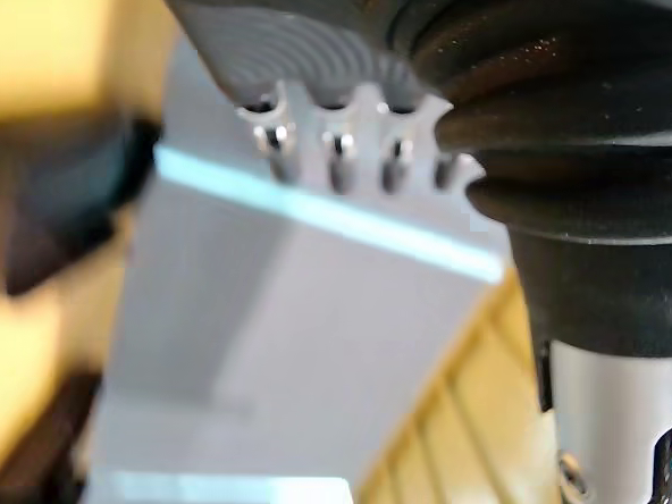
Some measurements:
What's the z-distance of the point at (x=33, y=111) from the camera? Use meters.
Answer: 0.23 meters
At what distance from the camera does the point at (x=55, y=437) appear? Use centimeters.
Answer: 41 centimeters
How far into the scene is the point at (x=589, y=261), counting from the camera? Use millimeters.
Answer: 65 millimeters
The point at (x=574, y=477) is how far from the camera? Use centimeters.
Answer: 9 centimeters
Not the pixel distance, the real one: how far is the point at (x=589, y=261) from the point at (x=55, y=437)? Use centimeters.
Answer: 55 centimeters
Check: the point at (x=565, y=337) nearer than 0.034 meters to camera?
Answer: No
